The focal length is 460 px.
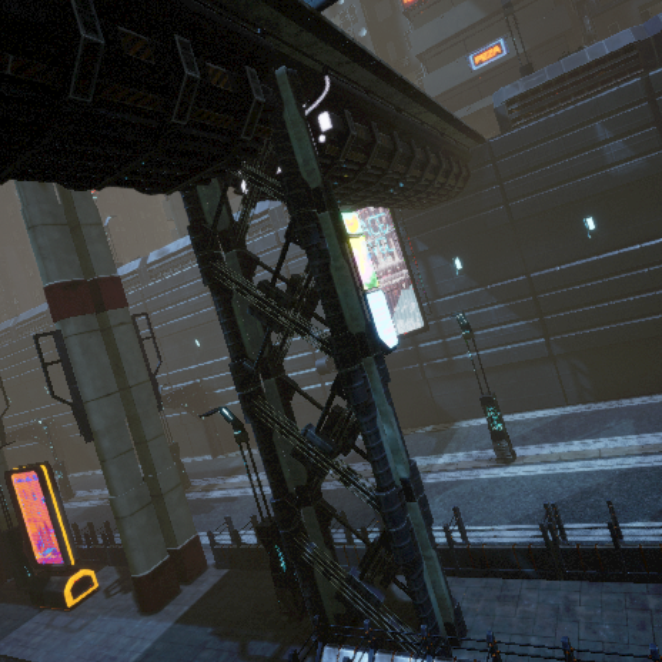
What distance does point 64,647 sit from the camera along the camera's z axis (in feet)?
48.7

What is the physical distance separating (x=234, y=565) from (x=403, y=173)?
13434 mm

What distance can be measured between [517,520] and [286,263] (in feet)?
56.7

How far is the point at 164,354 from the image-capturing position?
32.1 m

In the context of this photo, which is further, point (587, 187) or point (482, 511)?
point (587, 187)

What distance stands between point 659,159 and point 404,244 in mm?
10691

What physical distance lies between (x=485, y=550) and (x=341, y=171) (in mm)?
9534

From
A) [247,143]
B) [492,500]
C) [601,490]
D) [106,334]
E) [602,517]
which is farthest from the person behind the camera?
[106,334]

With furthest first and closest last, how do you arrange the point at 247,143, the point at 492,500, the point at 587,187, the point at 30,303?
the point at 30,303 → the point at 587,187 → the point at 492,500 → the point at 247,143

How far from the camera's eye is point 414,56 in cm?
3094

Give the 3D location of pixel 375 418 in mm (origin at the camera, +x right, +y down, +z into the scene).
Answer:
(877, 1597, 8686)

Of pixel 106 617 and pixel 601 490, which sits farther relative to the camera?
pixel 106 617

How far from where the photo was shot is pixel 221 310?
385 inches

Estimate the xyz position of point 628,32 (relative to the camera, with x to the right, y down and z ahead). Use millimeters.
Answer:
(11474, -11535, 15707)

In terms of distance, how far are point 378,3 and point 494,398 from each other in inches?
1215

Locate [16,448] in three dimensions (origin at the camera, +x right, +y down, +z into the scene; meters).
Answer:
(-27.86, 10.18, 44.55)

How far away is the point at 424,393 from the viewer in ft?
74.7

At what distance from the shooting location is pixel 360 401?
8.40m

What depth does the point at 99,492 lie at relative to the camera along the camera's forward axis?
31430 mm

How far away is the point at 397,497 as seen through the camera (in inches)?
339

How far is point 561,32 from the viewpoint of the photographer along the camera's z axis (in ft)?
77.6

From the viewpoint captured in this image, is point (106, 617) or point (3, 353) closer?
point (106, 617)

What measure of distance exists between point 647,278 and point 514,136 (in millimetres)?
7735
